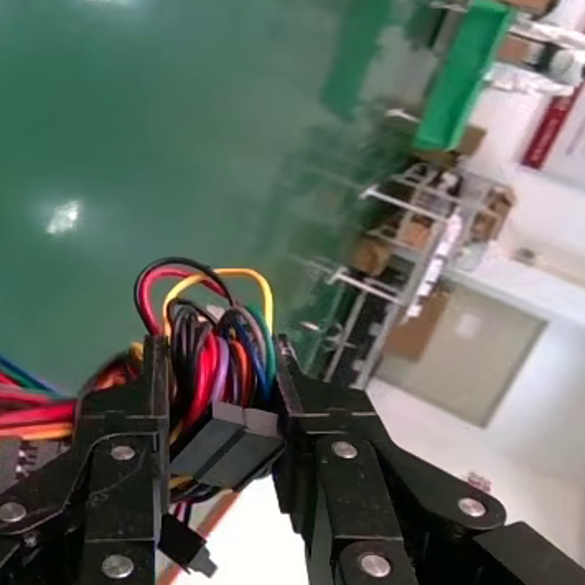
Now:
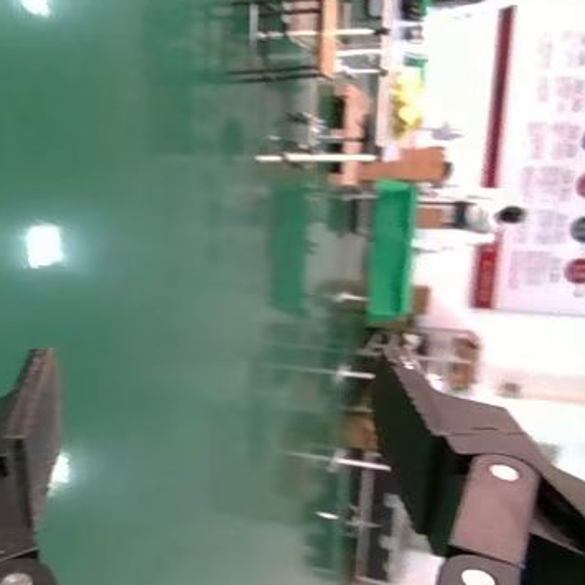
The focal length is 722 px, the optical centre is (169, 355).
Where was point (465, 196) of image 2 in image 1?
[559, 38]
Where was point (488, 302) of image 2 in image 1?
[538, 162]
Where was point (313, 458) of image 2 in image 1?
[316, 268]
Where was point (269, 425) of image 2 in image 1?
[283, 217]
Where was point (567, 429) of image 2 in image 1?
[566, 308]
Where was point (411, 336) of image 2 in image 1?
[448, 176]
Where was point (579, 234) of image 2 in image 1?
out of view
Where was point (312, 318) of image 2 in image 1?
[356, 131]
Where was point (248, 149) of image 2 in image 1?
out of view
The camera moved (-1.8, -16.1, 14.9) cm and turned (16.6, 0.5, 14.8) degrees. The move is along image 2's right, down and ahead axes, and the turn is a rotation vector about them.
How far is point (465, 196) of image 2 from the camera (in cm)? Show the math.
Same point in image 1: (559, 38)
Lens distortion: small
With the camera's turn undone = (559, 38) rotated by (-16.6, -0.5, -14.8) degrees = (456, 187)
Shift in x = 456 - 465 = -9 px, too small to triangulate
Estimated depth ≈ 684.8 cm
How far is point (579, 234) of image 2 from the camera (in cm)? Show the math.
Same point in image 1: out of view, so can't triangulate
Estimated depth ≈ 811.4 cm
